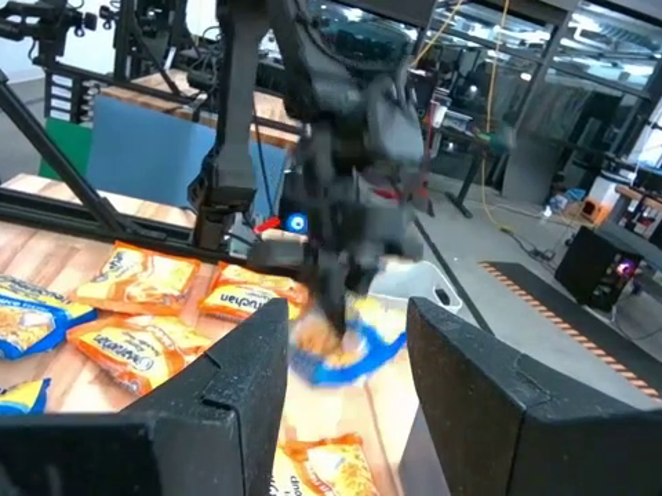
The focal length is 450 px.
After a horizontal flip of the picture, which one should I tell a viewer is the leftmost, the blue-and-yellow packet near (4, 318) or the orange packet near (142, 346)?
the orange packet
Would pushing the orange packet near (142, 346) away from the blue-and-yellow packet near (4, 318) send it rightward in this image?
yes
